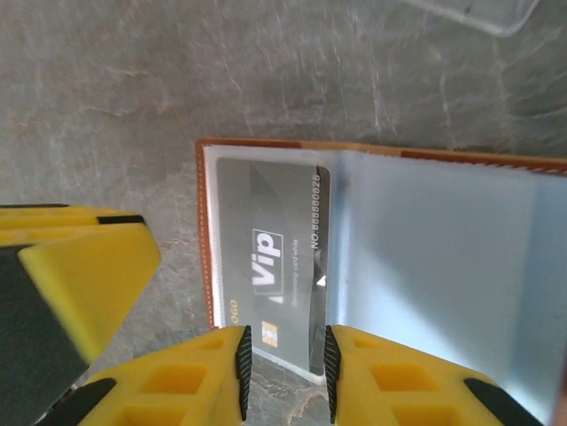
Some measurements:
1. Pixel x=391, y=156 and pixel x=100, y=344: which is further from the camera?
pixel x=391, y=156
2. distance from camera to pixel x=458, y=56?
9.8 cm
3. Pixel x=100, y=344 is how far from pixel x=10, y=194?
36.4 cm
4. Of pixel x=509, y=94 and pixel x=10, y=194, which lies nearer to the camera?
pixel x=509, y=94
